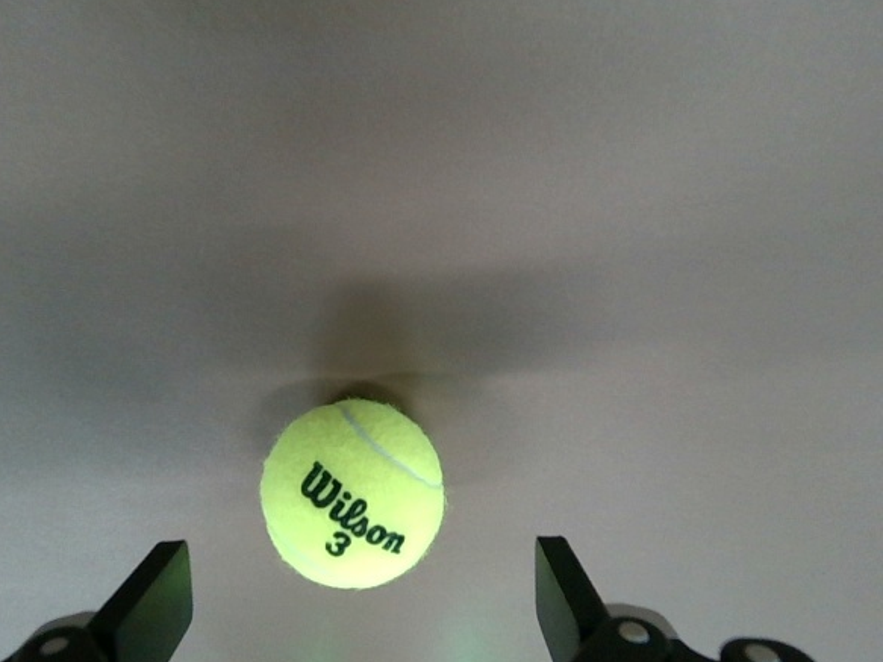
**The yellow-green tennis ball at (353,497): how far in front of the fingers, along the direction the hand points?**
2.8 cm

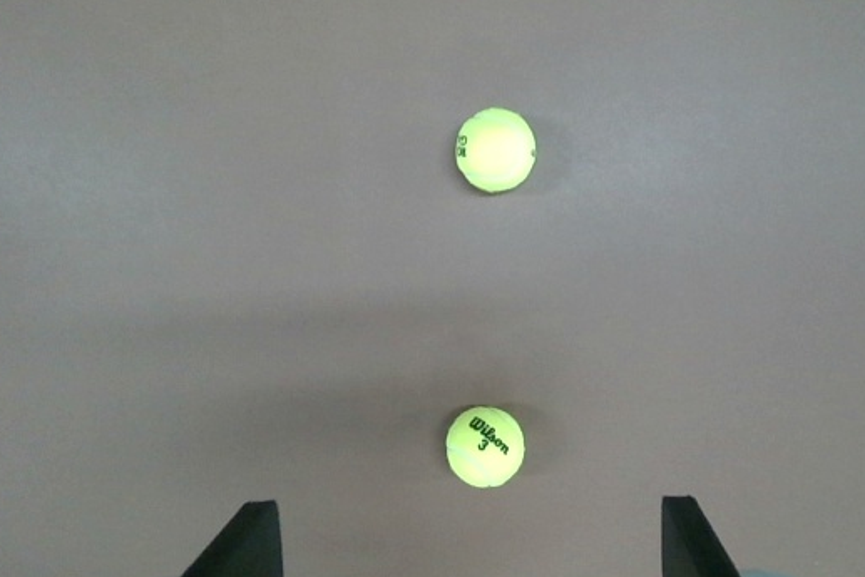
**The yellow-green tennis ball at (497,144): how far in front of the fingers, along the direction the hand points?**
36.9 cm

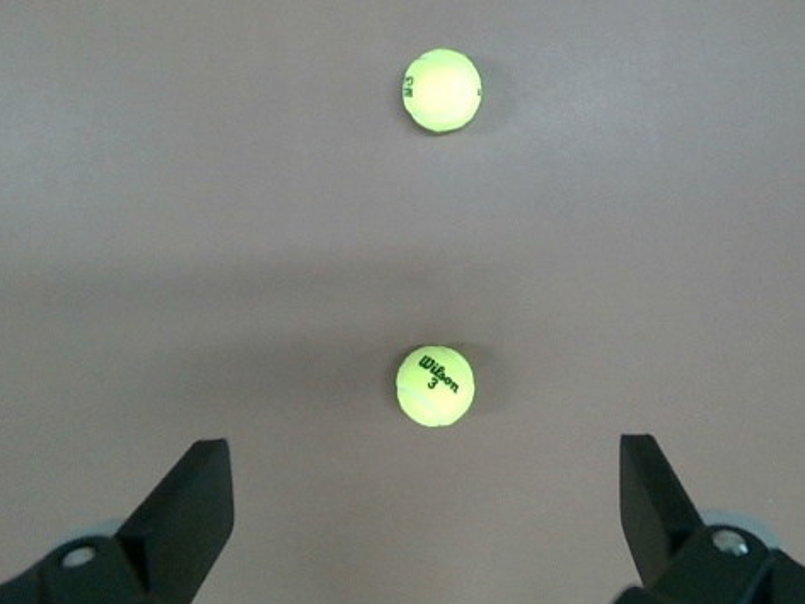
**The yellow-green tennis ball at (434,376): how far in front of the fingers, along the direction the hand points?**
37.1 cm

